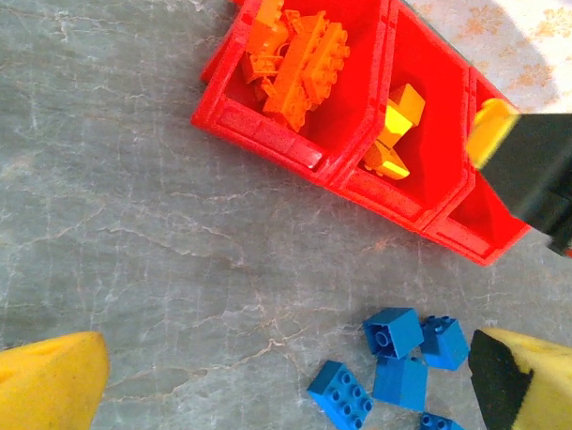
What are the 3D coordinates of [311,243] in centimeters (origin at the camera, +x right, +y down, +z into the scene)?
(2.3, 2.5, 32.7)

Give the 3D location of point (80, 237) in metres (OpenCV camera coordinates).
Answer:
(-0.129, 0.014, 0.228)

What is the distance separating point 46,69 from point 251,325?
0.739ft

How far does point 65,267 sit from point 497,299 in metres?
0.484

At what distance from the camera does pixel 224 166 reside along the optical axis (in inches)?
11.55

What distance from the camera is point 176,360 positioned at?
0.246m

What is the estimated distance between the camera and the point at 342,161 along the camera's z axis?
29.6 centimetres

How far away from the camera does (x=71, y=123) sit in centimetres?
23.7

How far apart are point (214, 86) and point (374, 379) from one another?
0.284 meters

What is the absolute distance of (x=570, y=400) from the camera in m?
0.061

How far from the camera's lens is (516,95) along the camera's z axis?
24.82 inches

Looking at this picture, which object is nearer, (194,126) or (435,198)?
(194,126)

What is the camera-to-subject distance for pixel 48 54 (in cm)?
23.7

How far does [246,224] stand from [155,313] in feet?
0.308

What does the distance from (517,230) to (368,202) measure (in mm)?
193

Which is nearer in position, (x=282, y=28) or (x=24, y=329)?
(x=24, y=329)

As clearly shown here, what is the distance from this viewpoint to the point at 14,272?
20.7cm

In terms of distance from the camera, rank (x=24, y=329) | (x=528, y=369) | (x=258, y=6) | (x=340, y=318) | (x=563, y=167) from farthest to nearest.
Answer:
(x=340, y=318), (x=258, y=6), (x=24, y=329), (x=563, y=167), (x=528, y=369)

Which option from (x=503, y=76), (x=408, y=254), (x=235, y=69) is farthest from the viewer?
(x=503, y=76)

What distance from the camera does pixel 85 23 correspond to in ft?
0.831

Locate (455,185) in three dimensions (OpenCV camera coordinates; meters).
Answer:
(0.154, -0.027, 0.336)

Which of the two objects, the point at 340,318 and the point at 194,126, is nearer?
the point at 194,126

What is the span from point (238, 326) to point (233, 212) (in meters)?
0.086
